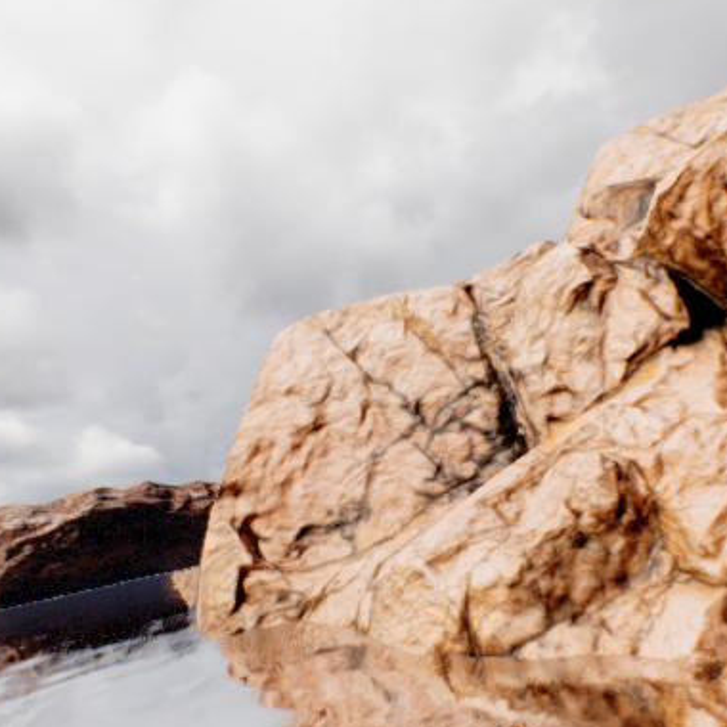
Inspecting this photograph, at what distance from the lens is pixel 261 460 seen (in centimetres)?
5672

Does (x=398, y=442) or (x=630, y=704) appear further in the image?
(x=398, y=442)

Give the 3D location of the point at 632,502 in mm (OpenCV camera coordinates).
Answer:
(13018, 6923, 29604)

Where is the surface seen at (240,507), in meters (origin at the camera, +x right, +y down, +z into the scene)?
(-11.27, 13.41, 54.11)

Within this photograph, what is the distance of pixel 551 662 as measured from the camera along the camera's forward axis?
24.8 meters

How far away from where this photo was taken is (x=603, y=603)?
1059 inches

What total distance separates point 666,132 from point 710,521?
50805mm

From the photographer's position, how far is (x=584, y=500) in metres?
29.6

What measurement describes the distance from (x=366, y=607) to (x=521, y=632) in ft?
38.7

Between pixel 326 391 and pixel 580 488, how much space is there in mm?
33780

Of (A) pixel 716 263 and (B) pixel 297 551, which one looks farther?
(B) pixel 297 551

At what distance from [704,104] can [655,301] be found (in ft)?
123

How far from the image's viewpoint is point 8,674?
4150cm

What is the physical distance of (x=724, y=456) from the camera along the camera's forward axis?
29.1 meters

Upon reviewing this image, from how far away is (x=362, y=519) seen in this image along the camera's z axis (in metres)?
51.9

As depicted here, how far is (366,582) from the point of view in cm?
3907

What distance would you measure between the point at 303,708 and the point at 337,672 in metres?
4.40

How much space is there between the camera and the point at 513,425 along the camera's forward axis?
52059 mm

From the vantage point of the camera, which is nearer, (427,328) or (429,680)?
(429,680)

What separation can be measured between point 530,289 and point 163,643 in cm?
3815

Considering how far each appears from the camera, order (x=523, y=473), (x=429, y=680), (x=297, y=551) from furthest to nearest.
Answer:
(x=297, y=551)
(x=523, y=473)
(x=429, y=680)

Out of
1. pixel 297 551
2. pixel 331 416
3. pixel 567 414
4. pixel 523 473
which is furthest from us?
pixel 331 416

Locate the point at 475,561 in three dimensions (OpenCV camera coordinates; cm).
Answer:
(561, 1013, 3007)
